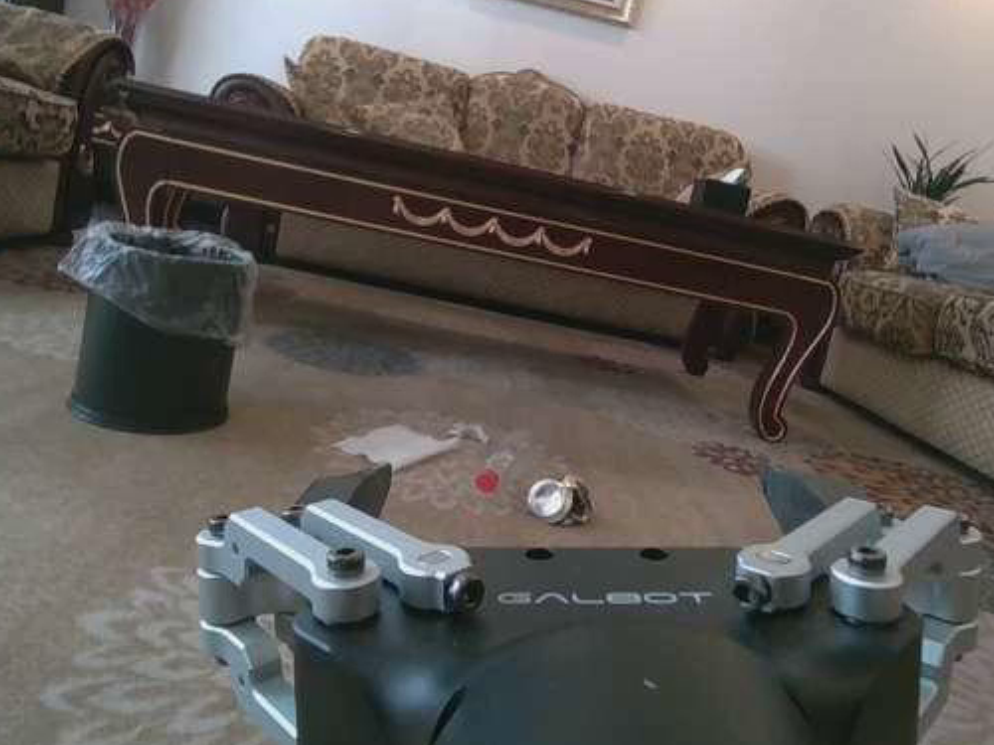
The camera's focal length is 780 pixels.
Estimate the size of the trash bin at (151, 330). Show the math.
True span ~ 31.3 cm
Endpoints: (141, 432), (162, 231)
Span in the image = sqrt((162 - 141)**2 + (432 - 231)**2) = 202 px
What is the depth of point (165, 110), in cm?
166.0
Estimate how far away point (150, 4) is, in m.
3.447
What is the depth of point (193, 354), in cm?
112.9
